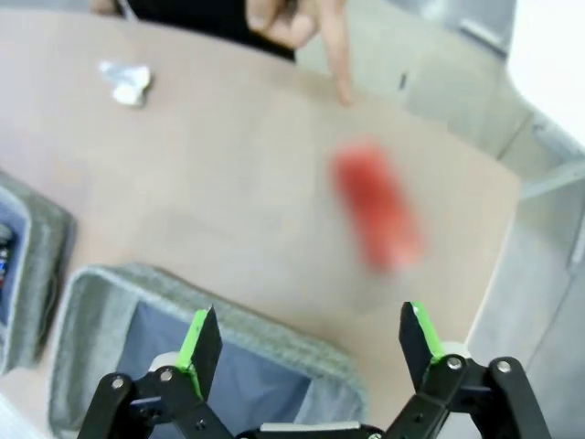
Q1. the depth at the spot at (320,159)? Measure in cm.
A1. around 35.2 centimetres

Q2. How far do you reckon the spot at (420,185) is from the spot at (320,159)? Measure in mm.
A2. around 114 millimetres

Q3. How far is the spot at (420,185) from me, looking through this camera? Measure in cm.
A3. around 34.7 centimetres

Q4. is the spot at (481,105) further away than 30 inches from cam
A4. yes

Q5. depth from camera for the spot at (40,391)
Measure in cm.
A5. around 32.1 centimetres

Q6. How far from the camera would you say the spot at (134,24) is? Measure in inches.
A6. around 15.2 inches

